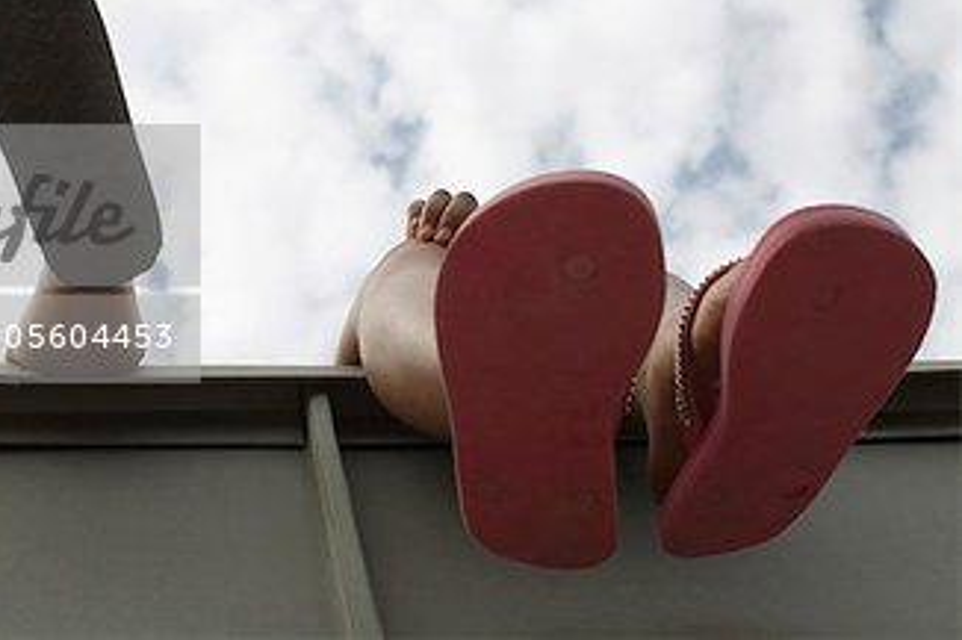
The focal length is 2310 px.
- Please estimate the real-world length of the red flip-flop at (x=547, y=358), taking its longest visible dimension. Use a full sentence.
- Judging from the image, the red flip-flop at (x=547, y=358) is about 0.24 meters long.
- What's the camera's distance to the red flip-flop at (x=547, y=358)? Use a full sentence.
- In camera coordinates, the red flip-flop at (x=547, y=358) has a depth of 1.45 meters.
